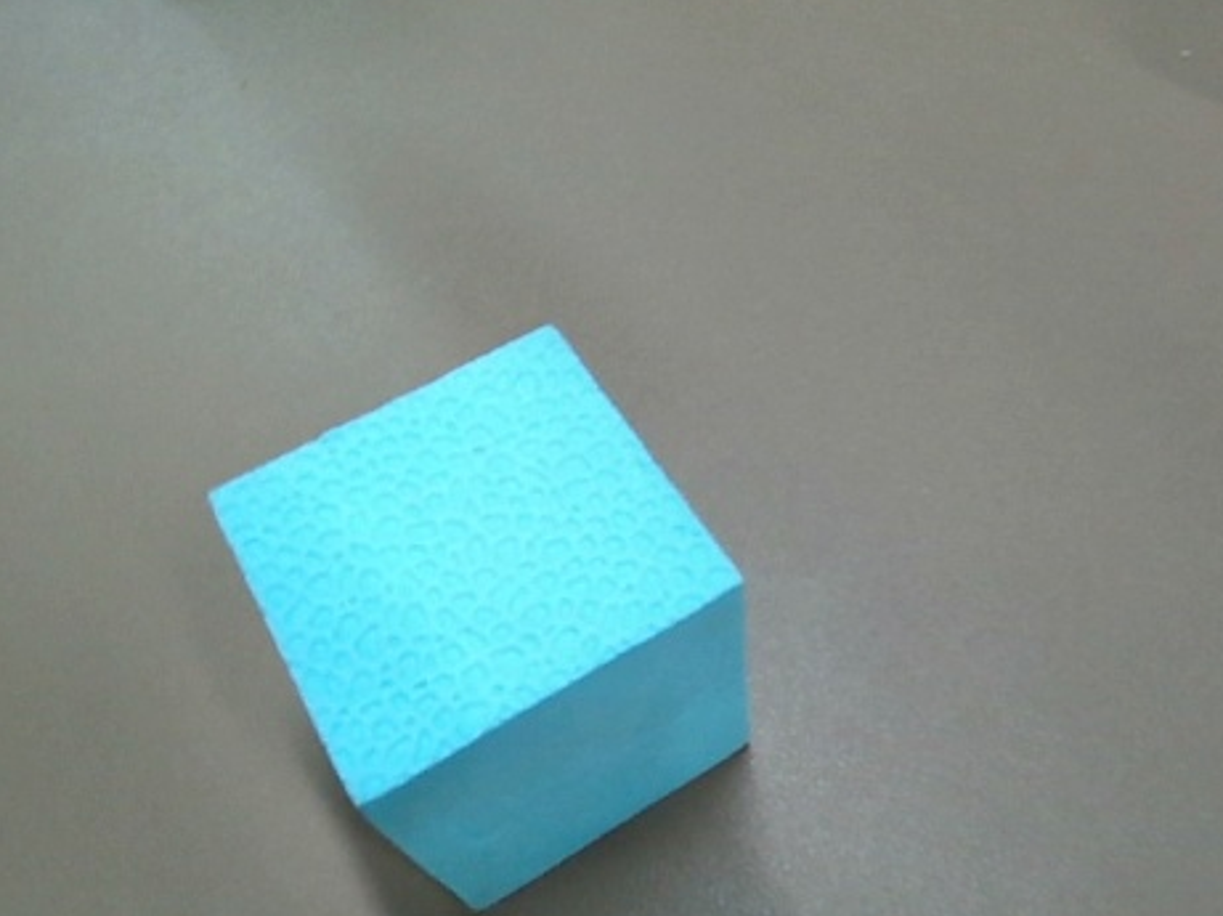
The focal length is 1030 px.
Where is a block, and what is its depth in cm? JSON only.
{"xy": [497, 601], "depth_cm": 14.5}
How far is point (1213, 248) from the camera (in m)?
0.254
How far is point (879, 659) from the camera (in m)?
0.206
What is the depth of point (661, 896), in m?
0.186
